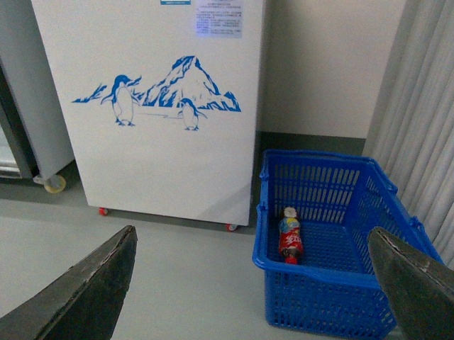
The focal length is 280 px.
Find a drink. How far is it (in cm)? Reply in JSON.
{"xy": [290, 236], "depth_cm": 79.6}
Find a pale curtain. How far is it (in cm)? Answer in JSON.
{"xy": [425, 120], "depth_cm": 68.2}
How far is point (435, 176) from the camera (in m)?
0.63
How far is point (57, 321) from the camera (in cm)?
6.2
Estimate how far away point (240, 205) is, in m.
0.79
